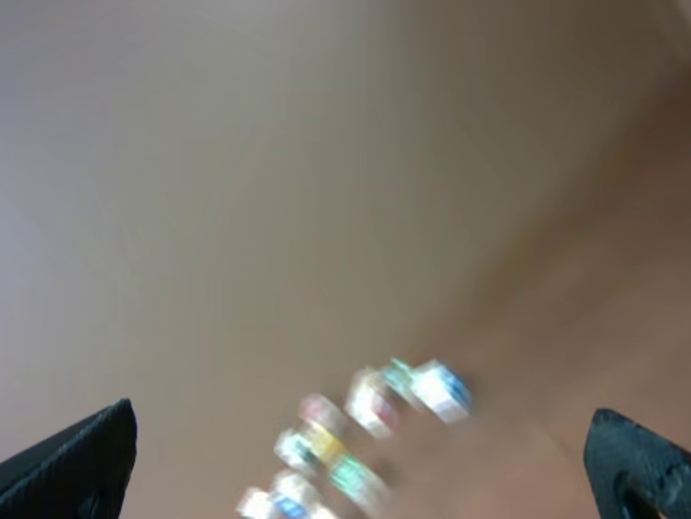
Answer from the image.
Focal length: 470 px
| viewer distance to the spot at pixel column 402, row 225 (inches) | 24.6 |
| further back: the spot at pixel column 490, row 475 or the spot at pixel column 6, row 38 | spot at pixel column 6, row 38 |
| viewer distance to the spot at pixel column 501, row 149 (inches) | 24.0 |
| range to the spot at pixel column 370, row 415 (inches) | 20.4 |
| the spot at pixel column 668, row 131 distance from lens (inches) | 20.1 |
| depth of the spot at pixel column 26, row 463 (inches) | 2.7 |
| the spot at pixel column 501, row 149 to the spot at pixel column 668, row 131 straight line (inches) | 7.4 |
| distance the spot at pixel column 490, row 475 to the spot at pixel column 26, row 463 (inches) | 13.7 |
